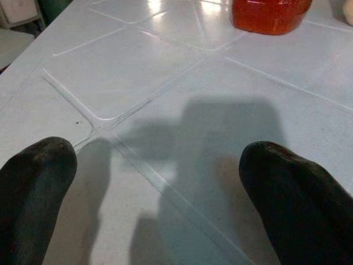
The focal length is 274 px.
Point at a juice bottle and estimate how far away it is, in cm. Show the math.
Pixel: (272, 2)
Edge pixels: (231, 5), (310, 5)
Span in pixels = 310 - 231 = 79 px
Actual span ~ 5.8 cm
Distance from the camera = focal length * actual span / span in pixels = 274 * 5.8 / 79 = 20.1 cm
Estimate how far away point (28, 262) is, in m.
0.066
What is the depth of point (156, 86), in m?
0.181
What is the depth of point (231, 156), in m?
0.127
